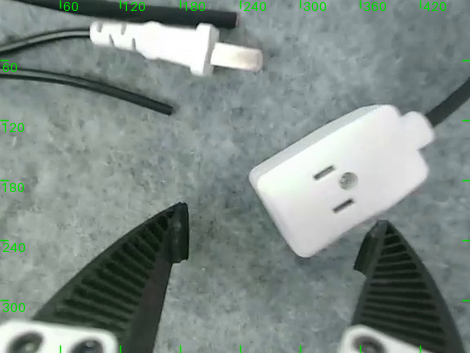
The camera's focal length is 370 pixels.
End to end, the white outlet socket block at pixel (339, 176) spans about 6cm.
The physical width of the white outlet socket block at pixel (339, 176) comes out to 3cm.
